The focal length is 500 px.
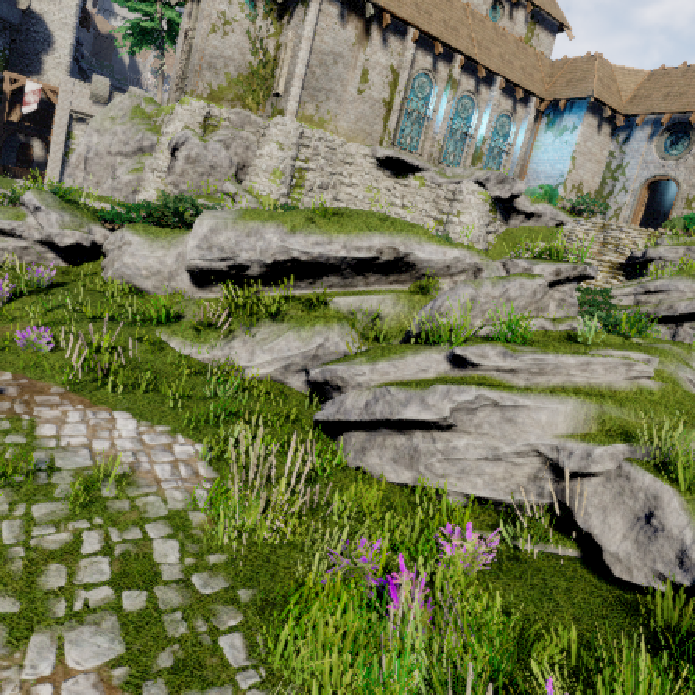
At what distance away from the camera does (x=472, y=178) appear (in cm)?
2028

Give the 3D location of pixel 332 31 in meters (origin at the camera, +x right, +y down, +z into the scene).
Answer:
(-0.62, -13.43, 19.93)

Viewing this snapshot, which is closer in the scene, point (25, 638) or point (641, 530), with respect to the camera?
point (25, 638)

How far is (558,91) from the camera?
85.8 feet

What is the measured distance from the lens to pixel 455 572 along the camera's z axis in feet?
17.8

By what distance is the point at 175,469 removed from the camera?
6.67m

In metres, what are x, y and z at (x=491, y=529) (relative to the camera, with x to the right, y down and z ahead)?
(1.88, 2.32, 6.71)

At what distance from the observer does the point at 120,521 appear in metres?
5.52

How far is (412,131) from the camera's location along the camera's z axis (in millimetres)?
23148

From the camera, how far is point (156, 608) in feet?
15.1

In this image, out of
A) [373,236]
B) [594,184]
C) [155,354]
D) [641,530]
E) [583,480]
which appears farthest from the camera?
[594,184]

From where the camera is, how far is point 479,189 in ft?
65.7

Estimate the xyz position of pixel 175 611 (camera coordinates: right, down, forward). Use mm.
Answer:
(-1482, 2253, 4615)

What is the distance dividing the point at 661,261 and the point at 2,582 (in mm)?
19039

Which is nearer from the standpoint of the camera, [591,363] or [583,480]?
[583,480]

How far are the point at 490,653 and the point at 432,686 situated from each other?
552 millimetres

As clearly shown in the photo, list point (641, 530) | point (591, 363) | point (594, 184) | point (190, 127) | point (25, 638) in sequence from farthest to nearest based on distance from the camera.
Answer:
point (594, 184), point (190, 127), point (591, 363), point (641, 530), point (25, 638)

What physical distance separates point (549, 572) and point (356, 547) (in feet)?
7.40

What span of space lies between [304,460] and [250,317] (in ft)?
14.9

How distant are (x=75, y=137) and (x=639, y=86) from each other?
44631mm

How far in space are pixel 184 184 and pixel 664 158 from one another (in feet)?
77.5

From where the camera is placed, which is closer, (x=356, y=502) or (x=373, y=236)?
(x=356, y=502)

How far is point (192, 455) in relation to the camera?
7094 mm
